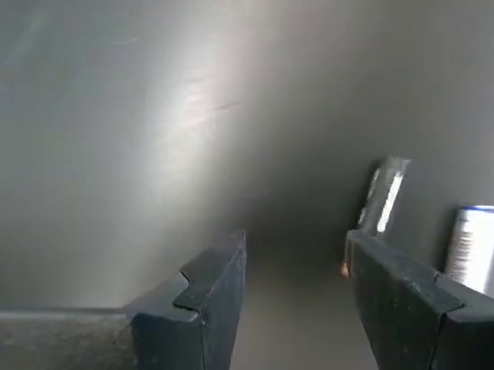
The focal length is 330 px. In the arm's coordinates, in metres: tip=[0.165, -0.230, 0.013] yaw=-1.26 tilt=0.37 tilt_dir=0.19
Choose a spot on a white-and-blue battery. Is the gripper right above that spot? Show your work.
White-and-blue battery: at (480, 220)
Spot straight below the gripper: (289, 238)
Error right in the image ≈ 0.062 m
Error up in the image ≈ 0.007 m
Image right, in the arm's axes = (cos(yaw), sin(yaw)) = (cos(-1.26), sin(-1.26)) = (0.306, -0.952)
Image up, in the arm's axes = (-sin(yaw), cos(yaw)) = (0.952, 0.306)
Move = error right * image right + error up * image up = 0.062 * (0.306, -0.952) + 0.007 * (0.952, 0.306) = (0.026, -0.057) m
New position = tip + move = (0.165, -0.230) + (0.026, -0.057) = (0.191, -0.287) m
Distance to move = sqrt(0.026^2 + (-0.057)^2) = 0.063 m
Lined up (within 0.02 m)? 0.063 >= 0.02, so no
